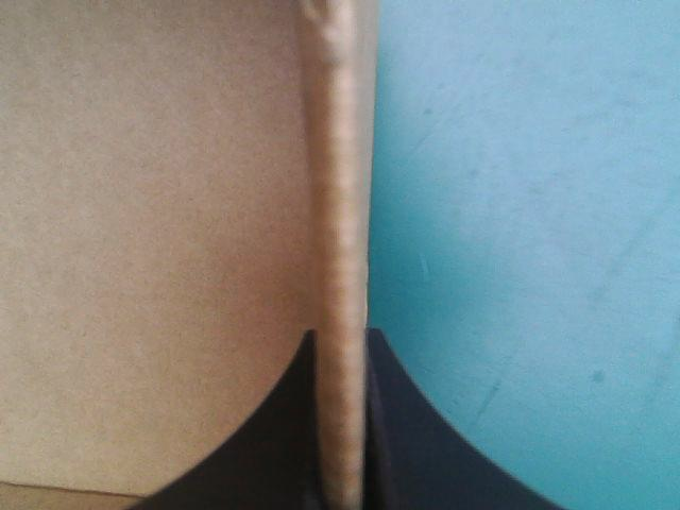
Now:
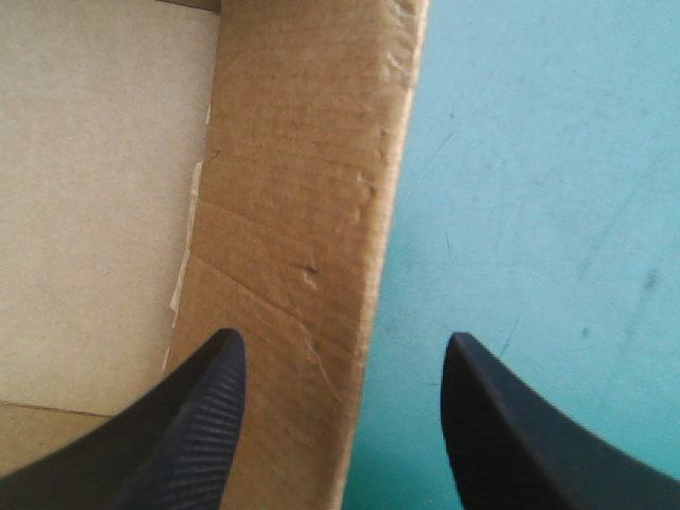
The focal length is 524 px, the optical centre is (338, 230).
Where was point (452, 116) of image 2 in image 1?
[426, 110]
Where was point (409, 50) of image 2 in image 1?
moved
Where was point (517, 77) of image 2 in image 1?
[511, 58]
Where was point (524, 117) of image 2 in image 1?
[519, 109]
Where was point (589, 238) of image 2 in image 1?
[605, 261]
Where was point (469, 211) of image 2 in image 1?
[449, 226]
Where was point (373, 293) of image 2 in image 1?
moved
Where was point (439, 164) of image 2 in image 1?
[411, 169]
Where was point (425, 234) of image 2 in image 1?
[395, 252]
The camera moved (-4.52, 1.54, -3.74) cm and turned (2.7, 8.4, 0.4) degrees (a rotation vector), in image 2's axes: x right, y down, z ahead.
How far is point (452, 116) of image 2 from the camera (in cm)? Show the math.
In image 1: (426, 110)
Lens distortion: small
Without the rotation = (426, 110) rotated by (-2.7, -8.4, -0.4) degrees = (347, 137)
Shift in x = 347 - 452 = -105 px
Pixels from centre = 347 - 338 = 9 px
Depth = (focal length * move right - pixels from centre * move ahead) / shift = (524 * (-4.52) - 9 * (-3.74)) / (-105) = (-2368.48 - (-33.66)) / (-105) = -2334.82 / (-105) = 22.2 cm
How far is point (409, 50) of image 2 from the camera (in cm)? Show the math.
In image 1: it moved, so can't triangulate
Depth by eye ~ 11.8 cm
